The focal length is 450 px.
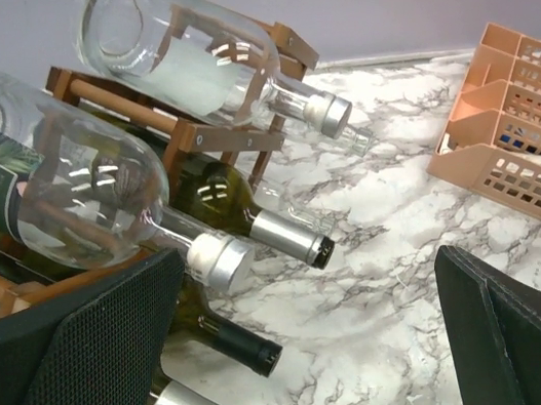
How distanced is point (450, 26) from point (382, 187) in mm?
407

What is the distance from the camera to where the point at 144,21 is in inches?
16.39

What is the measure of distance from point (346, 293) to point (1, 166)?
0.364 m

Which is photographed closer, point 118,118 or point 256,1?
point 118,118

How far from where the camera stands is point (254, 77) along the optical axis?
1.207ft

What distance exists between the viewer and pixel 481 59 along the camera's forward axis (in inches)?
27.87

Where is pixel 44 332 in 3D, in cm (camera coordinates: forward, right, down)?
(8.4, -3.9, 2.3)

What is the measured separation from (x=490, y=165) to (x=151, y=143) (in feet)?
1.440

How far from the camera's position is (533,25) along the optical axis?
0.855 metres

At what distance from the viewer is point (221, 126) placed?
1.244ft

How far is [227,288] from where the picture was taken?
0.882ft

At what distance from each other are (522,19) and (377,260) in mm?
653

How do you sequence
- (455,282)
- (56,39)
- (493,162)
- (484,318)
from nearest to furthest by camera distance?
(484,318), (455,282), (493,162), (56,39)

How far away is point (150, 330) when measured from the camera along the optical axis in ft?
0.418

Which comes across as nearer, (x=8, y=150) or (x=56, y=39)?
(x=8, y=150)

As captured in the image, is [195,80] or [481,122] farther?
[481,122]

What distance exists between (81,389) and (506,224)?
0.613 m

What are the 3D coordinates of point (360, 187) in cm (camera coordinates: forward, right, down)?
(61.3, 12.8, -2.2)

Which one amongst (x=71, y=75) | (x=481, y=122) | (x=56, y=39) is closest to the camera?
(x=71, y=75)

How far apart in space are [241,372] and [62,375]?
0.397m

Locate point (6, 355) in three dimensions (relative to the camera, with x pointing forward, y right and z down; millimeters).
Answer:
(73, -40, 23)

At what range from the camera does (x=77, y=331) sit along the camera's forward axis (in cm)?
9.2

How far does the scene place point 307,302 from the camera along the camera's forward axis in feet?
1.661
